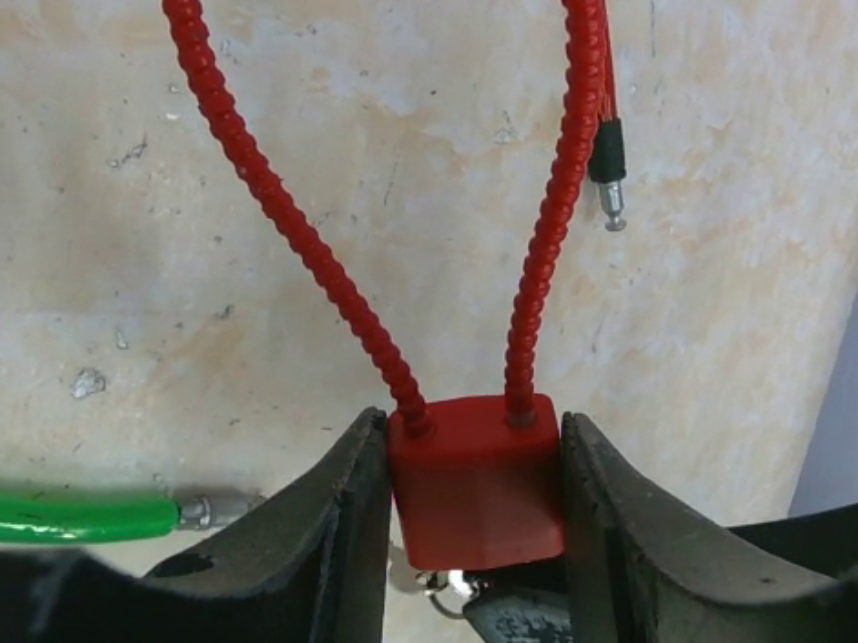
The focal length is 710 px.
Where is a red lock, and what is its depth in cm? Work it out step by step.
Location: (476, 489)
Edges: (470, 398), (479, 571)
Span in pixels = sqrt((479 - 470)**2 + (571 - 398)**2) = 173 px
Physical span ~ 3.5 cm
Distance from the camera = focal length * physical span / span in pixels = 710 * 3.5 / 173 = 14.4 cm
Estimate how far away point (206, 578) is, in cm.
6.8
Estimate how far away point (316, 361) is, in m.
0.25
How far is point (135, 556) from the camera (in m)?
0.22
